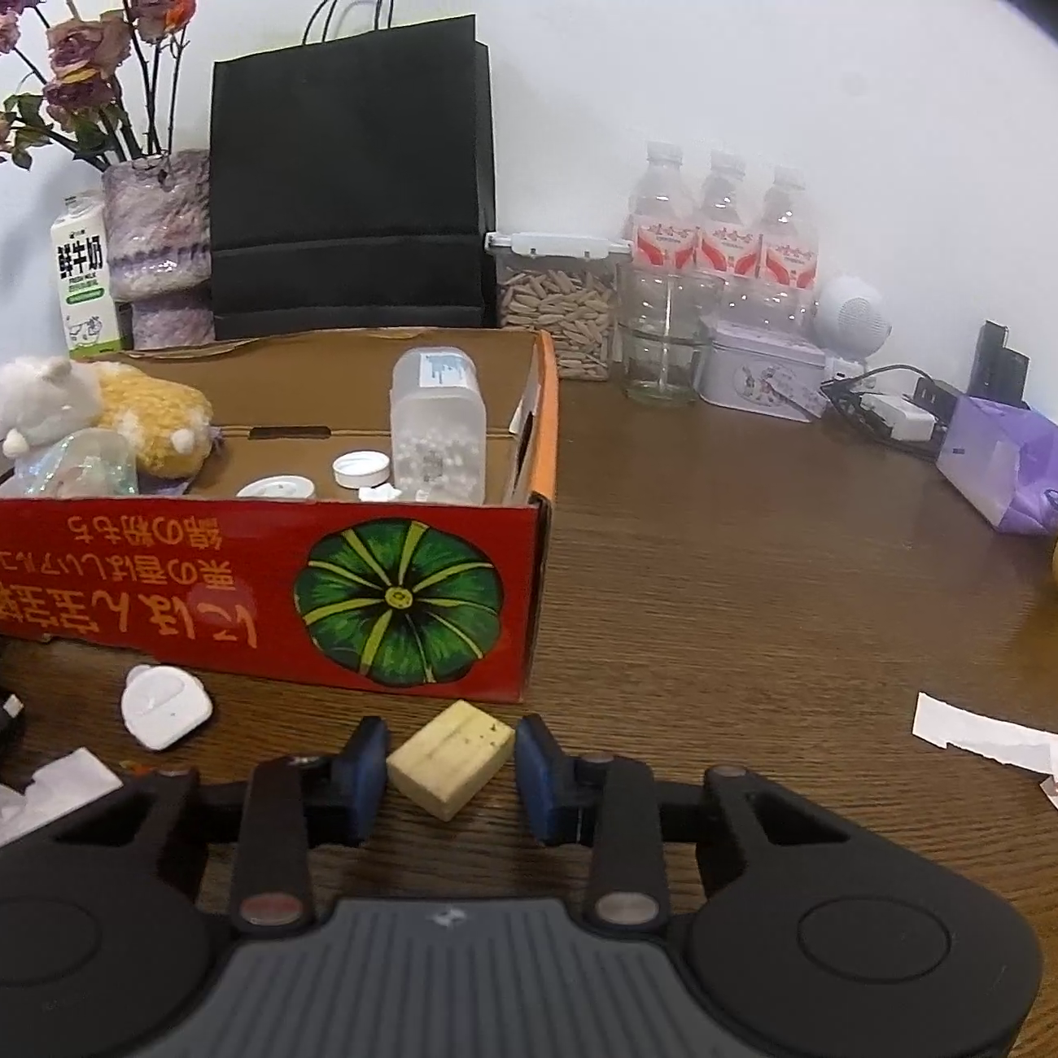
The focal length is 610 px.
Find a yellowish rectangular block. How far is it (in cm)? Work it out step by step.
Position in the image: (457, 751)
Edges: (409, 797), (491, 716)
Size in pixels = √((491 − 409)² + (797 − 716)²) = 115 px
Physical size ≈ 3.2 cm
Depth = focal length × physical size / size in pixels = 610 × 3.2 / 115 = 17.0 cm
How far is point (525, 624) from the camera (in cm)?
16.8
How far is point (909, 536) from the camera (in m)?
0.281
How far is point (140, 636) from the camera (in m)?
0.194
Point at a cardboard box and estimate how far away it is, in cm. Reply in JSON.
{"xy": [277, 589], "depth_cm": 17.1}
